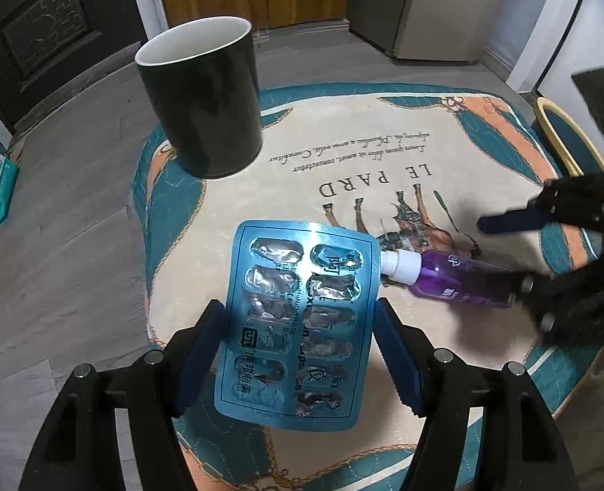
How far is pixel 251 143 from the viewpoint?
20.3cm

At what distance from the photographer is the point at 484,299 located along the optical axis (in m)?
0.156

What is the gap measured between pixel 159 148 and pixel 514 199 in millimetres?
378

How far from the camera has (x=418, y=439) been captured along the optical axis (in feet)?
0.436

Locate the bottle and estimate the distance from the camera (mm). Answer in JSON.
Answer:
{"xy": [453, 276], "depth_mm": 156}

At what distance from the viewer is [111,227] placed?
44.3 centimetres

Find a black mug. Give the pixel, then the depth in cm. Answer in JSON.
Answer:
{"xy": [202, 99], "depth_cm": 13.8}

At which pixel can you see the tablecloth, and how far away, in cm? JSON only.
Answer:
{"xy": [345, 138], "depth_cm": 23.2}

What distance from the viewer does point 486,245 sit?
19.4 centimetres

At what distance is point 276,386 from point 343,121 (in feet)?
0.768

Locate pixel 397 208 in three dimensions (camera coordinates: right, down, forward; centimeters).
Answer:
(7.8, -3.0, 20.5)

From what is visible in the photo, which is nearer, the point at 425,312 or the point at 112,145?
the point at 425,312

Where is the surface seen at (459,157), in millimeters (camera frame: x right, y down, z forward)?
(166, -91, 234)

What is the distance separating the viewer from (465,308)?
171mm

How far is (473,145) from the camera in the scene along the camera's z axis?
243 mm

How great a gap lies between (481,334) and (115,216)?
0.615 metres

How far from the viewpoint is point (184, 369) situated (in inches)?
2.76

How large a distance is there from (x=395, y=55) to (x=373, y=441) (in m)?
0.950

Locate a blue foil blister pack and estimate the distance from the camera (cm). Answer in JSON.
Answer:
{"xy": [297, 324], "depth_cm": 10.9}

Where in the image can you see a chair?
(561, 128)

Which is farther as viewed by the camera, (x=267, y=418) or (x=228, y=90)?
(x=228, y=90)

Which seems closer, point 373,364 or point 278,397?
point 278,397
